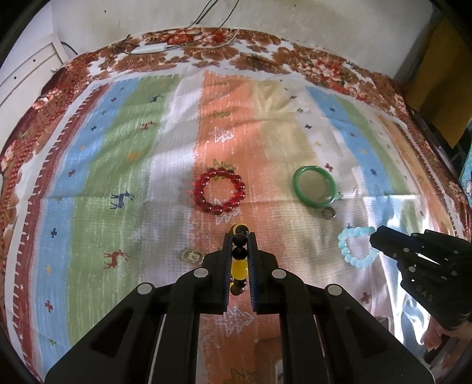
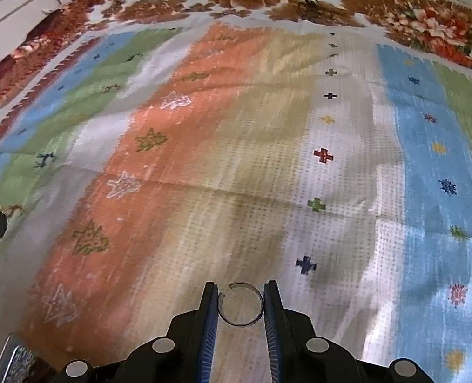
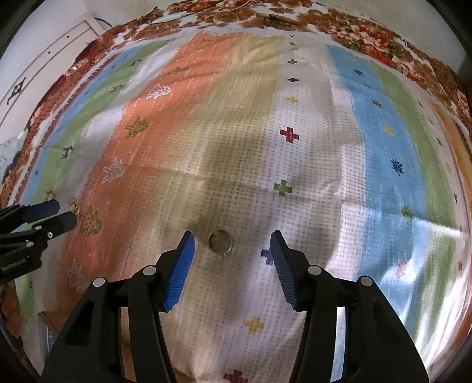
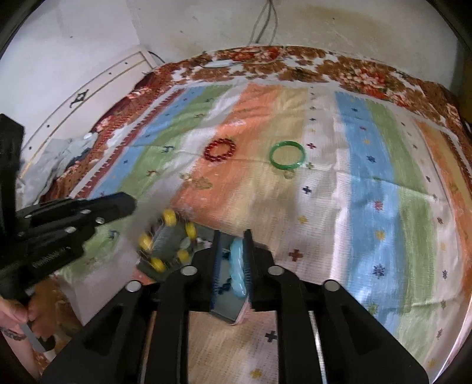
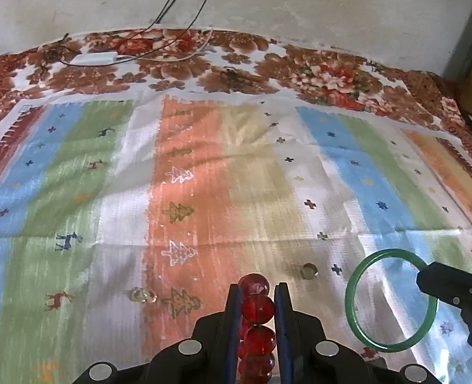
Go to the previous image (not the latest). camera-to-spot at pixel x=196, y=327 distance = 19 cm
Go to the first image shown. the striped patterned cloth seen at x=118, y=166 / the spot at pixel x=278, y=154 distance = 26 cm
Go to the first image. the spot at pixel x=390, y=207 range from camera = 29 cm
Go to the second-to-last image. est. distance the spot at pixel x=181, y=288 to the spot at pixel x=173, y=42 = 134 cm
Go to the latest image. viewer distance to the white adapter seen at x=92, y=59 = 74 cm
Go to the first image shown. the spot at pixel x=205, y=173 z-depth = 26 cm
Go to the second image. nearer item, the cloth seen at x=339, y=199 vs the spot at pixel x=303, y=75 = the cloth seen at x=339, y=199
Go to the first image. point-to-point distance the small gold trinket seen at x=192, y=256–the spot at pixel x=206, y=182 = 10 cm
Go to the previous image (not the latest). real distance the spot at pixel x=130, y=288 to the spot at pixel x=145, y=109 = 78 cm
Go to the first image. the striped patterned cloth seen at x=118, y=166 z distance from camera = 24 cm
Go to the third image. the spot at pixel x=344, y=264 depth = 12 cm
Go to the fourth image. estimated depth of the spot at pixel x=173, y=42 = 83 cm
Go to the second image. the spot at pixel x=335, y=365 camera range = 6 cm
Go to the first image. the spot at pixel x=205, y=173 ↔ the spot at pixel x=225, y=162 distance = 4 cm
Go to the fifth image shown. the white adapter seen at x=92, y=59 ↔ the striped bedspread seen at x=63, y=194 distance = 58 cm
